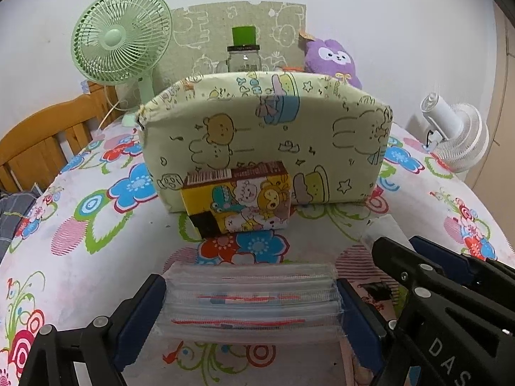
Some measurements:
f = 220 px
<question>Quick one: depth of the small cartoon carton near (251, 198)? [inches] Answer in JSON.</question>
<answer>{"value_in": 5.8}</answer>
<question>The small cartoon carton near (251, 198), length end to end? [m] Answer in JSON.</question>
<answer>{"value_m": 0.073}</answer>
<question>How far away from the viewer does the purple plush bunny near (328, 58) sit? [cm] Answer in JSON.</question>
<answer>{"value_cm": 40.5}</answer>
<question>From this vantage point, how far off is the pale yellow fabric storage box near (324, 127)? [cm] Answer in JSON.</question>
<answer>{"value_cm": 13.8}</answer>
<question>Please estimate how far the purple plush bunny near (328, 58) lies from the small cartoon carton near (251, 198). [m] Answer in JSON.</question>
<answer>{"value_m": 0.494}</answer>
